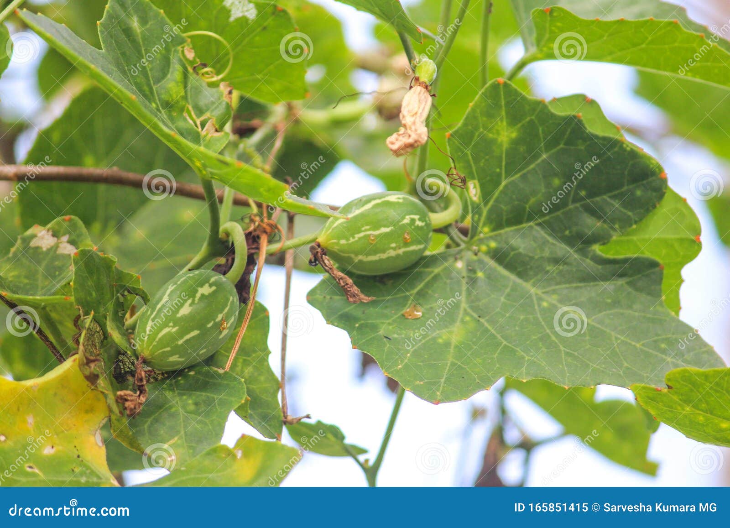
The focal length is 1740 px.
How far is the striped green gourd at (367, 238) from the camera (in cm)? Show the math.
Endpoints: (318, 235), (431, 234)
Physical size ≈ 3.1 cm
Apparent size = √((431 − 318)² + (235 − 234)²) = 113 px
Depth = focal length × physical size ÷ apparent size = 1740 × 3.1 ÷ 113 = 47.7 cm
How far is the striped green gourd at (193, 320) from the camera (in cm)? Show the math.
Endpoints: (136, 322), (237, 321)
Physical size ≈ 2.7 cm
Apparent size = √((237 − 136)² + (322 − 321)²) = 101 px
Depth = focal length × physical size ÷ apparent size = 1740 × 2.7 ÷ 101 = 46.5 cm
